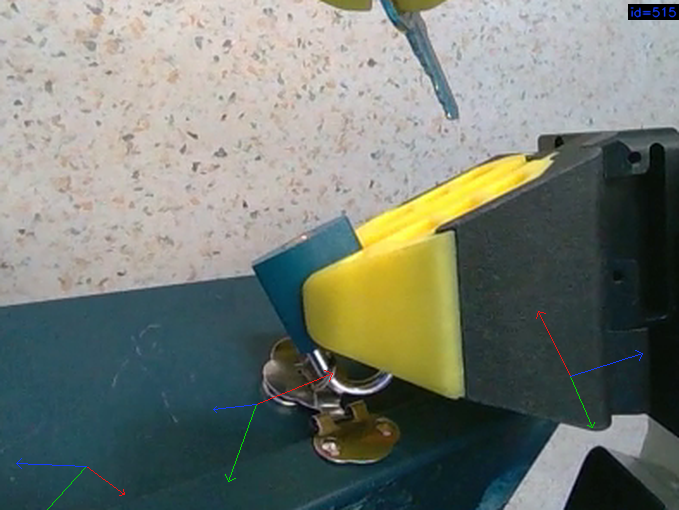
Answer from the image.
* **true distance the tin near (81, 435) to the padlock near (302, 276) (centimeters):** 5.5
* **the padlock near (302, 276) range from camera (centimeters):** 15.4
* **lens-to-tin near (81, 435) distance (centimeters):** 13.8
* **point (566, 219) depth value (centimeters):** 13.4
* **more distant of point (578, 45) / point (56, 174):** point (578, 45)
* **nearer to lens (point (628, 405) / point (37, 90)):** point (628, 405)
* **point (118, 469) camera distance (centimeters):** 13.4
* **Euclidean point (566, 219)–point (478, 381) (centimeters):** 3.8
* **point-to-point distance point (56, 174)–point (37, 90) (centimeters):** 2.4
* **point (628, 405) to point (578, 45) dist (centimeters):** 25.2
